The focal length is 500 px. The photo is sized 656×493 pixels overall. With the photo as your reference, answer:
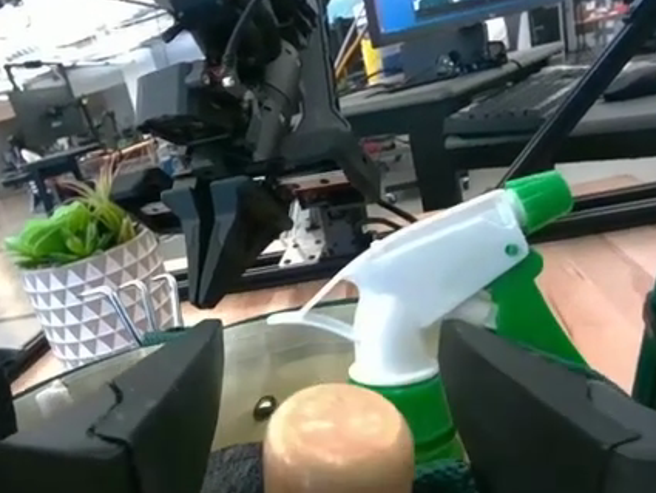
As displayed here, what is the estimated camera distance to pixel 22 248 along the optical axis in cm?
43.9

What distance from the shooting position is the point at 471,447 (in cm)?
9.4

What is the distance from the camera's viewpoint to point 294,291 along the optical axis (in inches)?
22.31

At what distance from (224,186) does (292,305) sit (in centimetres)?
26.0

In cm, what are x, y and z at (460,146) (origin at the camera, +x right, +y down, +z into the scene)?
(21.4, -16.3, 83.6)

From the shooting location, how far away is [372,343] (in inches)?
5.94

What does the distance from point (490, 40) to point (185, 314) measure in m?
0.813

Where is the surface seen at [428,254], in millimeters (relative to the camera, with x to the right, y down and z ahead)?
(30, 2, 154)

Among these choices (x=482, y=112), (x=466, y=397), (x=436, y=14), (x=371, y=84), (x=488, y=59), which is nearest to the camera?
(x=466, y=397)

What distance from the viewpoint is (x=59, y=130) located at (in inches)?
142.71

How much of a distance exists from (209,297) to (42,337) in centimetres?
38.6

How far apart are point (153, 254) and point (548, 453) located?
17.81 inches

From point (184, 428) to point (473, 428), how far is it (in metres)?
0.052

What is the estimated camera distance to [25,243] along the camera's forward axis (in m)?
0.438

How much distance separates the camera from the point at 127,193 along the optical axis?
344mm

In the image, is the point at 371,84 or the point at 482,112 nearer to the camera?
the point at 482,112

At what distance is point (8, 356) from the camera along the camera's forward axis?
20.25 inches

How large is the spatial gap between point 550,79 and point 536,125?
290 mm

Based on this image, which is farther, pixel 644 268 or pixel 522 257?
pixel 644 268

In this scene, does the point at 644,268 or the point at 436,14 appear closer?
the point at 644,268

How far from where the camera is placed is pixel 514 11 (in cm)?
109.3

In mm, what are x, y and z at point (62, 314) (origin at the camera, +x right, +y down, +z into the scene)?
(-239, 61, 430)

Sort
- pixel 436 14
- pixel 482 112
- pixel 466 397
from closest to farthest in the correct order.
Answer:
1. pixel 466 397
2. pixel 482 112
3. pixel 436 14
